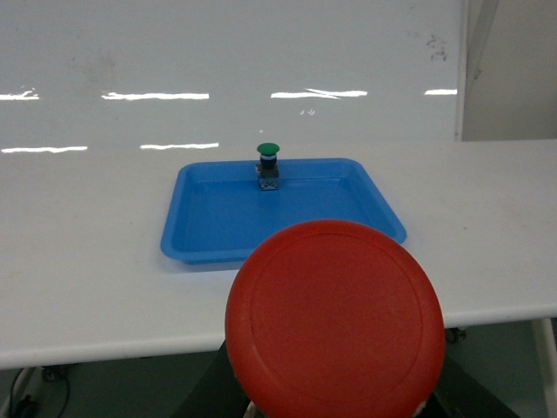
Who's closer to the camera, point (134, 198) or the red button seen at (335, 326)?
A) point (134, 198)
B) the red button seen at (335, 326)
B

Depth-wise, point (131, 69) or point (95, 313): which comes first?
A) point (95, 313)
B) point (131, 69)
A

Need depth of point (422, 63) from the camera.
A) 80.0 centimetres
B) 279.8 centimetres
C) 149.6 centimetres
A

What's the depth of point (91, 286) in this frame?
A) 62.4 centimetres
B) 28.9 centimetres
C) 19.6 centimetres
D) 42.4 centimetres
D

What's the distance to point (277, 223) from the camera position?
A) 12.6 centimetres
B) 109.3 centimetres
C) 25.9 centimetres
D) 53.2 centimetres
D

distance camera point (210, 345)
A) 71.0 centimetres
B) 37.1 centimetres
B

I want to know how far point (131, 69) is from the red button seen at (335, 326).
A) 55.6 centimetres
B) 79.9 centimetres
B

